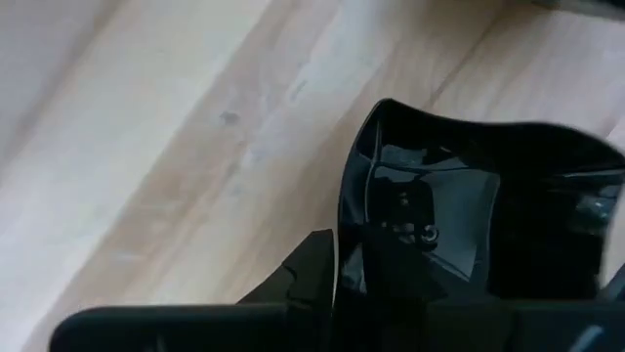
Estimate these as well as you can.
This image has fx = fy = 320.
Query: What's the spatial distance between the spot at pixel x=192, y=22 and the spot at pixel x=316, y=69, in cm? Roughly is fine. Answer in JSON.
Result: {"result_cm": 5}
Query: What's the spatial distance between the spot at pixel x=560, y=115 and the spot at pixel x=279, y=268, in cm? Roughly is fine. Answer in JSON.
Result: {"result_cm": 13}
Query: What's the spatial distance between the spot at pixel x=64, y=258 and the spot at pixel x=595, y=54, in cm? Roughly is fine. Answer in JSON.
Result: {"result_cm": 22}
